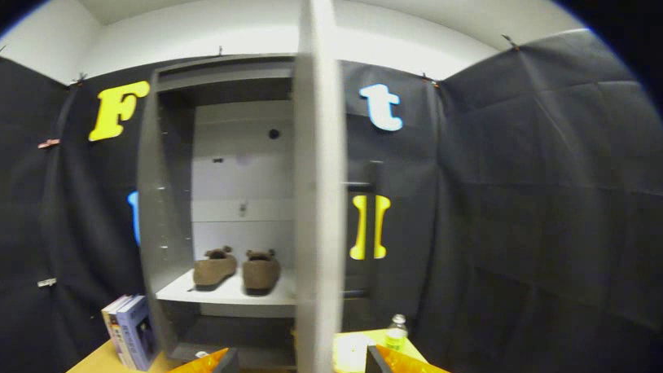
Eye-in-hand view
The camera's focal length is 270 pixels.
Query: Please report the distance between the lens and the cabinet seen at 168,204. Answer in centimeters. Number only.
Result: 59.1
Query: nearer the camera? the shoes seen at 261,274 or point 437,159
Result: shoes seen at 261,274
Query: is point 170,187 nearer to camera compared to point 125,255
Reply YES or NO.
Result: YES
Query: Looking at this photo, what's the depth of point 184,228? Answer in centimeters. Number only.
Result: 68.5
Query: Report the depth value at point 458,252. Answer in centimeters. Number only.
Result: 100.2
